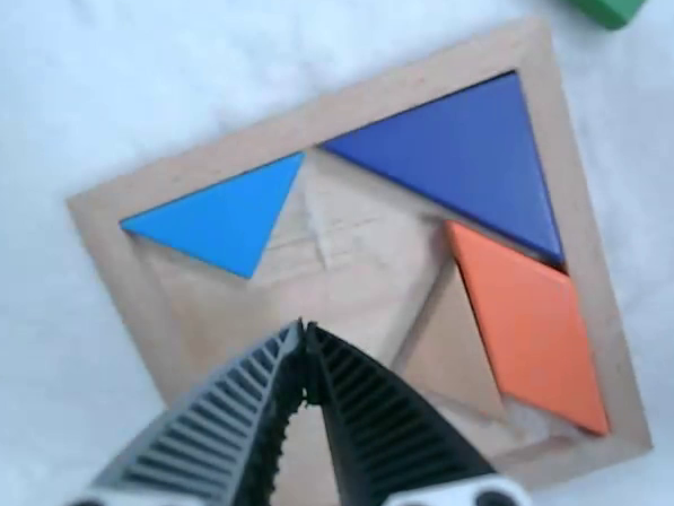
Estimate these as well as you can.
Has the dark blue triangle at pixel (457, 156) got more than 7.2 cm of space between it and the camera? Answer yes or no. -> Yes
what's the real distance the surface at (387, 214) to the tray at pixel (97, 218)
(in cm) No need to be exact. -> 7 cm
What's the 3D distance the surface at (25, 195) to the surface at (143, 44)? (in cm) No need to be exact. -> 5 cm
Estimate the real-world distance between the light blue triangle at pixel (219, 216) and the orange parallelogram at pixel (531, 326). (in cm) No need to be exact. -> 8 cm
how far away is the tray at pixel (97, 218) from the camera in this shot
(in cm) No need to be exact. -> 12 cm
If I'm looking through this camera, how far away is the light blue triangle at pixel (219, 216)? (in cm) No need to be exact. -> 12 cm
